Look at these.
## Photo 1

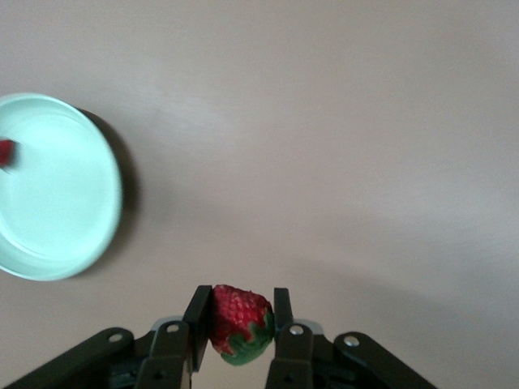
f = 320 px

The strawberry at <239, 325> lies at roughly 5.2 inches from the camera.
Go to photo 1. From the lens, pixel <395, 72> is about 11.7 inches away.
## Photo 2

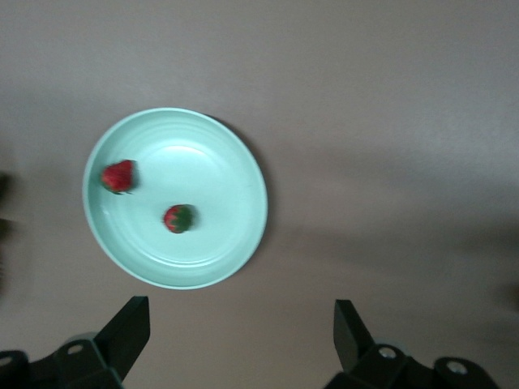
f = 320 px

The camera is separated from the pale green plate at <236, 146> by 12.6 inches.
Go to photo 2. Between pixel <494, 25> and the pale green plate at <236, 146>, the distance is 10.6 inches.
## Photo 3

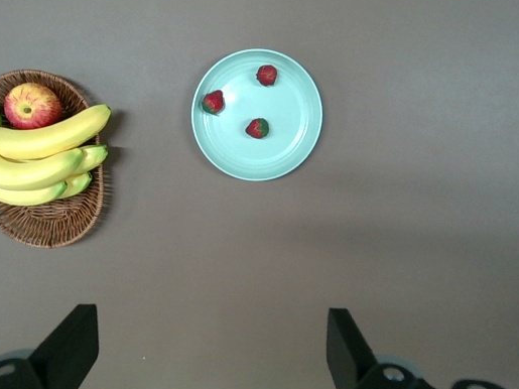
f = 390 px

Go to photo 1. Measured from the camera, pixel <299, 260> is 12.7 inches away.
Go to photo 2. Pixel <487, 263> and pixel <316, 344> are 8.5 inches apart.
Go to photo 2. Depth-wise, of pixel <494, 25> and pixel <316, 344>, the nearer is pixel <494, 25>.
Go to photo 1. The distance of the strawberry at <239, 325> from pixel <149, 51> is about 12.1 inches.
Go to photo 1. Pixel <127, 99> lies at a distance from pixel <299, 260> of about 9.8 inches.
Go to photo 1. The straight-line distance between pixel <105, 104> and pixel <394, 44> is 11.9 inches.
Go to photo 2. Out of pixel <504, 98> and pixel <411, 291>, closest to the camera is pixel <504, 98>.
